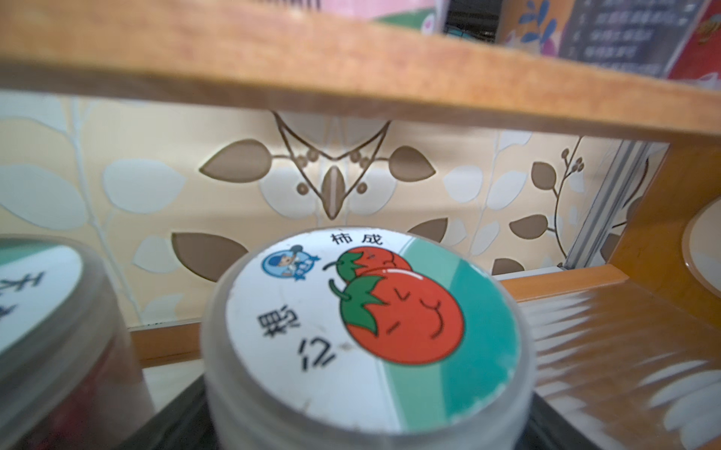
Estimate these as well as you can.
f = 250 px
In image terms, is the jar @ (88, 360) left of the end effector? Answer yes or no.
yes
